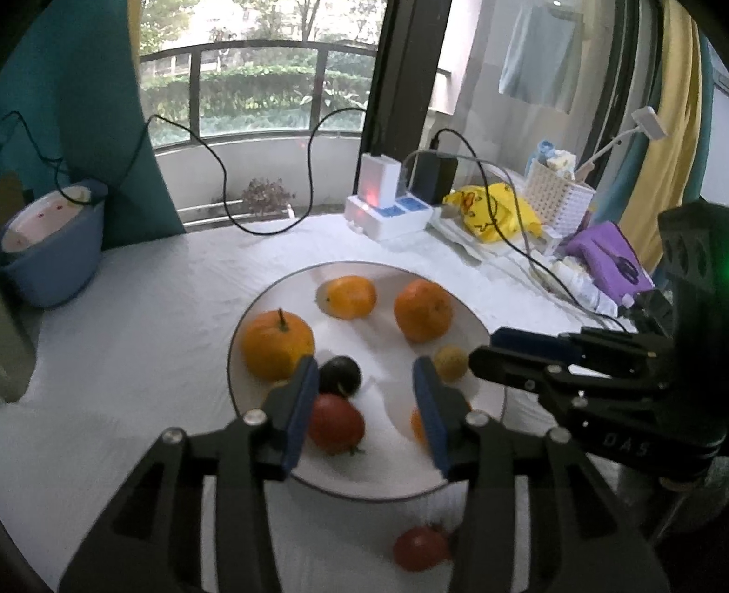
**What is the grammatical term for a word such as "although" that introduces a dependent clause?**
Such a word is called a subordinating conjunction.

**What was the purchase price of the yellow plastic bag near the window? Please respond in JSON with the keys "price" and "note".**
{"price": null, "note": "The price cannot be determined from the photo."}

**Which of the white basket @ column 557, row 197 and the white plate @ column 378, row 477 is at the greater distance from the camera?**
The white basket.

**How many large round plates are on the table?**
One plate

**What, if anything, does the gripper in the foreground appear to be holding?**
Nothing; its jaws are open

